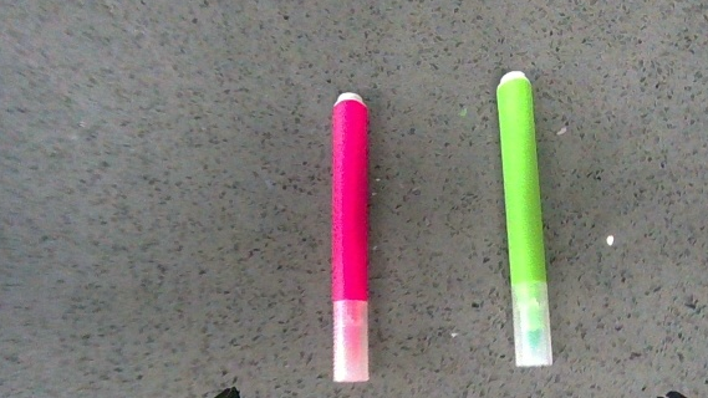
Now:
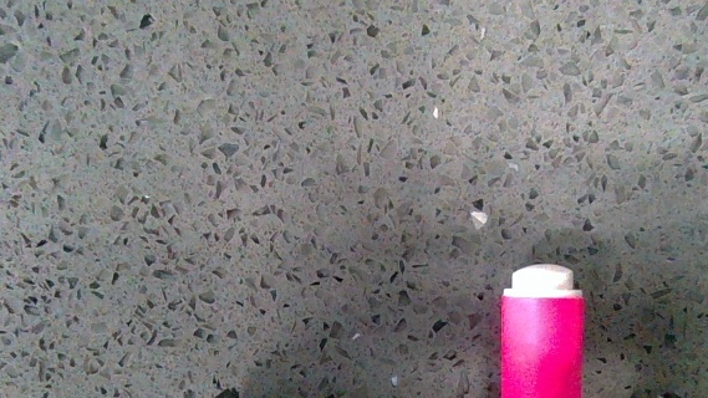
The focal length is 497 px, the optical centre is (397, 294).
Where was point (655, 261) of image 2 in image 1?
[398, 97]
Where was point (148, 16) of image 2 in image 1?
[195, 18]
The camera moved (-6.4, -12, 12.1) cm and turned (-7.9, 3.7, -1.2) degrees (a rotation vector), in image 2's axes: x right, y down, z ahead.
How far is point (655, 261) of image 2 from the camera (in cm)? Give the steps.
In image 1: (398, 97)
Lens distortion: small
With the camera's turn undone = (398, 97) rotated by (7.9, -3.7, 1.2) degrees = (370, 12)
Parallax in x = 370 - 655 = -285 px
Pixels from centre = 370 - 397 = -27 px
Depth = (focal length * move right - pixels from centre * move ahead) / parallax = (497 * (-6.4) - (-27) * 12.1) / (-285) = (-3180.8 - (-326.7)) / (-285) = -2854.1 / (-285) = 10.0 cm
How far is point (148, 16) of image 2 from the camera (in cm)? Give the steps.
In image 1: (195, 18)
Lens distortion: small
With the camera's turn undone = (195, 18) rotated by (7.9, -3.7, 1.2) degrees = (142, -96)
Parallax in y = -96 - 16 = -112 px
Pixels from centre = -96 - 294 = -390 px
Depth = (focal length * move down - pixels from centre * move ahead) / parallax = (497 * (-12) - (-390) * 12.1) / (-112) = (-5964 - (-4719)) / (-112) = -1245 / (-112) = 11.1 cm
